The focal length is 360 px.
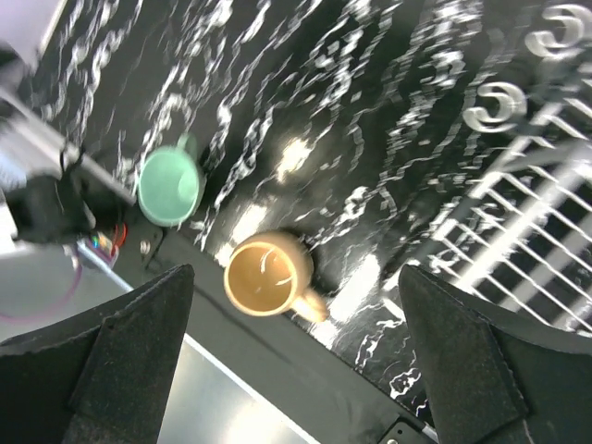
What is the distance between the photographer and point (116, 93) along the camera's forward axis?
537 mm

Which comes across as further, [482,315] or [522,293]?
[522,293]

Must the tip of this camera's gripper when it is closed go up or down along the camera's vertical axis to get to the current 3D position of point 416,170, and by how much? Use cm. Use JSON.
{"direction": "up", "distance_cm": 8.8}

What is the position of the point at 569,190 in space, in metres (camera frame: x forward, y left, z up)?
(0.408, -0.307, 0.041)

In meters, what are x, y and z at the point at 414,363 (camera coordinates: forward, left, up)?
(0.466, -0.149, -0.177)

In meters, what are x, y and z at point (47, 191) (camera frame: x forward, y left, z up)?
(0.420, 0.295, 0.041)

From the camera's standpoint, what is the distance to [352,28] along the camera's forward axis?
0.449 m

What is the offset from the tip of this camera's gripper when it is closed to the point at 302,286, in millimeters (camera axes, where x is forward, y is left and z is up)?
(268, -4, -50)

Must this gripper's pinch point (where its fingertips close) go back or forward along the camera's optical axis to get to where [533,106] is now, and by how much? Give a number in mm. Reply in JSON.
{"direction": "forward", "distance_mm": 203}

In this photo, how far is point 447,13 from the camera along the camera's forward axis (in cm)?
42.3

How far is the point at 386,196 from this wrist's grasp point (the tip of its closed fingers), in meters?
0.332

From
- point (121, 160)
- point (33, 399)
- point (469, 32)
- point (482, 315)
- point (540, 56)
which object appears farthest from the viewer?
point (121, 160)

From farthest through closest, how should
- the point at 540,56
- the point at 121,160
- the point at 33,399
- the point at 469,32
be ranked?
1. the point at 121,160
2. the point at 469,32
3. the point at 540,56
4. the point at 33,399

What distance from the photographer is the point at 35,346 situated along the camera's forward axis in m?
0.069

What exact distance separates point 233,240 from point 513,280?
362mm

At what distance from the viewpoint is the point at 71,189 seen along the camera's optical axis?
0.446 m

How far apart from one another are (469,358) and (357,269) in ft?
1.271

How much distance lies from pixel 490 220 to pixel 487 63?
0.184 metres

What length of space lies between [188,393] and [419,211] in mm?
431

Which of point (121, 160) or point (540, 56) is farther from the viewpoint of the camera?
point (121, 160)

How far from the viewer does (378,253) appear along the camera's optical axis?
0.465m

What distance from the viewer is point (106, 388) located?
8.2 cm

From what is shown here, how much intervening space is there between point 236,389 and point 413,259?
0.317m

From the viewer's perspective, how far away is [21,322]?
0.585 metres

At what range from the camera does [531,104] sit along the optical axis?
1.157 ft

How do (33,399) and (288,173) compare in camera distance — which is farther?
(288,173)

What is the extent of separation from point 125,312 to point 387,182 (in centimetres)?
40.2
